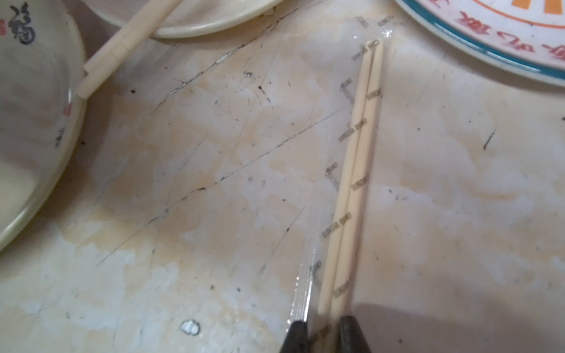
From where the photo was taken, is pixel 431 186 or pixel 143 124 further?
pixel 143 124

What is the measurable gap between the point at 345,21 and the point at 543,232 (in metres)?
0.124

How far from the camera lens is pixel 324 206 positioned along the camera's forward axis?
0.366ft

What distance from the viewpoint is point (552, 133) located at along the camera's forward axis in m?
0.097

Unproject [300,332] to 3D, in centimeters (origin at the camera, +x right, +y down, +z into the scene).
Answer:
(0.7, 4.9, 8.7)

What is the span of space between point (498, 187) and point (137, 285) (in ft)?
0.509

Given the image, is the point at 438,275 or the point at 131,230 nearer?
the point at 438,275

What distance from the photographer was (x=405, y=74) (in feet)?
0.392

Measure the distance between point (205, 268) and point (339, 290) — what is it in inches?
2.22

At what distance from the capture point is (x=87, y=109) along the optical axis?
0.503 feet

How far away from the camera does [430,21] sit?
0.101 metres

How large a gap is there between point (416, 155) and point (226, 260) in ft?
0.299

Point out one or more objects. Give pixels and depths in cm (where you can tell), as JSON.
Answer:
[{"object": "clear printed packaging", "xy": [332, 186]}, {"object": "disposable chopsticks", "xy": [356, 150], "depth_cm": 11.5}, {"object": "tabletop", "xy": [515, 203], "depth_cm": 9.4}]

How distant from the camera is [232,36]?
0.479ft

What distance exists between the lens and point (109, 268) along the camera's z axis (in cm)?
12.6

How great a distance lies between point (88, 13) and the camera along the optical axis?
17.3cm

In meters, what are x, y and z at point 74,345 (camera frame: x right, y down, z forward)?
(-0.084, 0.065, 0.119)
